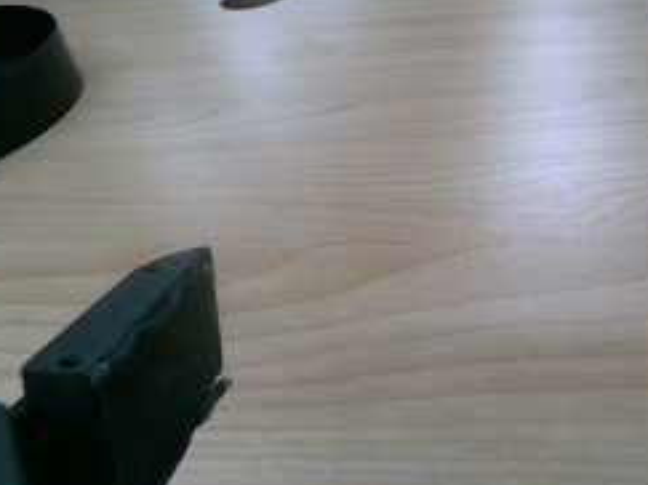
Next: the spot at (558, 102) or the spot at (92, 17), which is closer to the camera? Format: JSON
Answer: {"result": "spot at (558, 102)"}
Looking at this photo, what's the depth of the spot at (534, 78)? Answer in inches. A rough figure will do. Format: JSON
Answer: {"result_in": 11}
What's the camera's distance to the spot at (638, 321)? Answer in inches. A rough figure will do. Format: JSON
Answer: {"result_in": 6}
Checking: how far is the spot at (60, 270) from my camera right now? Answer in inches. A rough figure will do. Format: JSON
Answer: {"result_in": 9}
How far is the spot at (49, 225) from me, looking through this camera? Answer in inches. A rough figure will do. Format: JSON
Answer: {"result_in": 10}
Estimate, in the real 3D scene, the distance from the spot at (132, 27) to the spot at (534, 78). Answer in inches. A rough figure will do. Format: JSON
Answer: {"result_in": 12}
